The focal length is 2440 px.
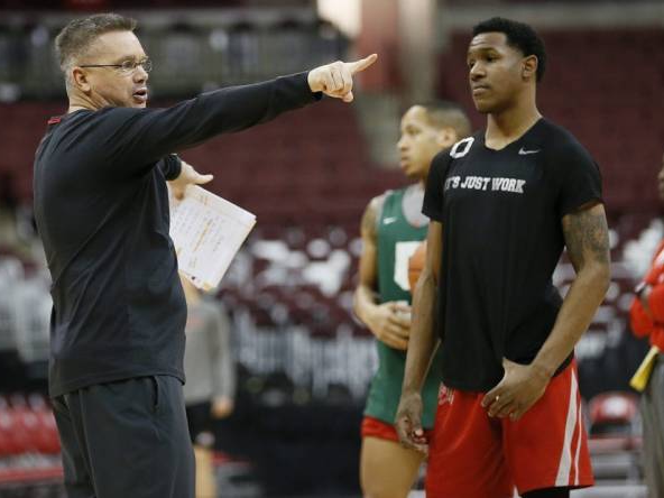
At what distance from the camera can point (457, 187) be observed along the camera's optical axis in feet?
22.3

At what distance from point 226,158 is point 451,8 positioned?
7.98 metres

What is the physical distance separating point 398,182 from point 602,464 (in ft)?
37.6

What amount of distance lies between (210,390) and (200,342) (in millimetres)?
313

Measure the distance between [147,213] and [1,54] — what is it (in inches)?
1349

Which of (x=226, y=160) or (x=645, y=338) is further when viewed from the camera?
(x=226, y=160)

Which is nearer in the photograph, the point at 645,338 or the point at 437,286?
the point at 437,286

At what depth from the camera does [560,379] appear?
6525 millimetres

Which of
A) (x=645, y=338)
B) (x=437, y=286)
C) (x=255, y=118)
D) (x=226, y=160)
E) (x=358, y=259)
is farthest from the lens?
(x=226, y=160)

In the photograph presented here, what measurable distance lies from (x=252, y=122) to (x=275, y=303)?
1924 cm

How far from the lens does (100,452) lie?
20.2ft

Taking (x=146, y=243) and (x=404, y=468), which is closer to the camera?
(x=146, y=243)

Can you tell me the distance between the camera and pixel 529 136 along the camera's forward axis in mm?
6698

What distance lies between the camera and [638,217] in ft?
83.8

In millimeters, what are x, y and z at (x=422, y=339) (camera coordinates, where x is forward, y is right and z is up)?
(7150, 264, -264)

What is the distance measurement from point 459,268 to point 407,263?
98.5 inches

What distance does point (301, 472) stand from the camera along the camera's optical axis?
67.9 ft

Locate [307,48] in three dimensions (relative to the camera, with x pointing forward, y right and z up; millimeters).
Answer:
(40319, -398, 3303)

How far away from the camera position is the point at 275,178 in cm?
3257

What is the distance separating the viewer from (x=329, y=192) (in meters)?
31.4

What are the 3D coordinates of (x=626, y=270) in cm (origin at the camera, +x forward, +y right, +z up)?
(2403, 290, -22)

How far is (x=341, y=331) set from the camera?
23297mm

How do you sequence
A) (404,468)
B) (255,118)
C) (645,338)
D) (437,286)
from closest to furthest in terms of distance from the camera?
1. (255,118)
2. (437,286)
3. (404,468)
4. (645,338)
